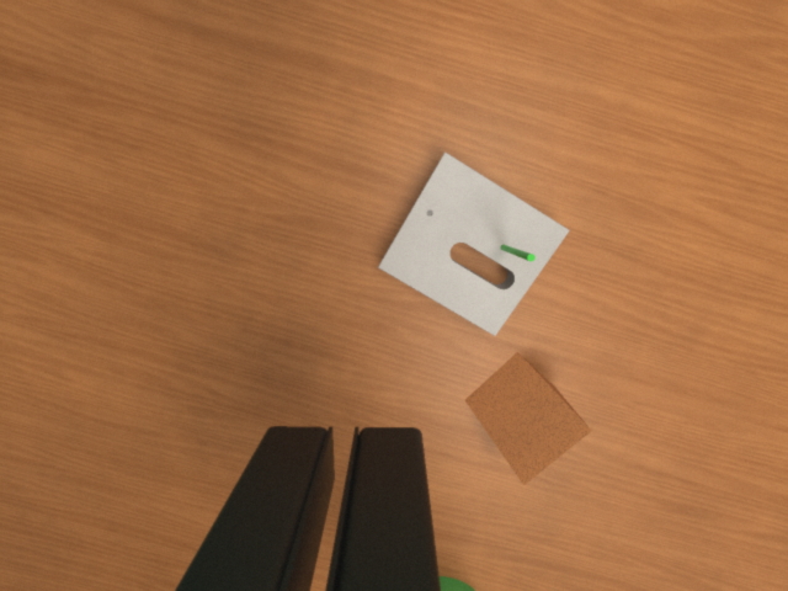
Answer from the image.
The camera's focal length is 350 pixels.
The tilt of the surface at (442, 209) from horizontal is 0°.
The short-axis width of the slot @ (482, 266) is 0.6 inches.
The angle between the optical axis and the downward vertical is 14°.
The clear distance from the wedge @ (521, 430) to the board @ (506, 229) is 1.2 inches.
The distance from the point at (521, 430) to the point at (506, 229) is 5.7 inches.
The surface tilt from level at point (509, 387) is 53°.
